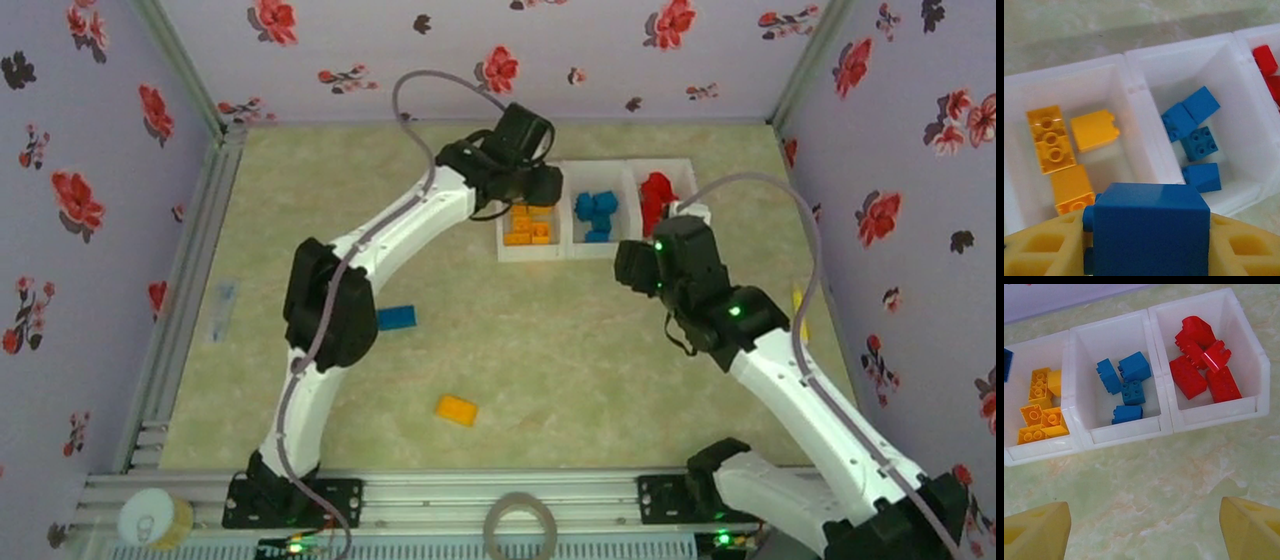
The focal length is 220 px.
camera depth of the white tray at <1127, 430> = 29.1 cm
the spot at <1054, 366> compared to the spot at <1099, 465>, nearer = the spot at <1099, 465>
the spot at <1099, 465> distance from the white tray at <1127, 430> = 7.2 cm
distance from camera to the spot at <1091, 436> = 29.3 cm
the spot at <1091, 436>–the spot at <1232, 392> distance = 19.9 cm
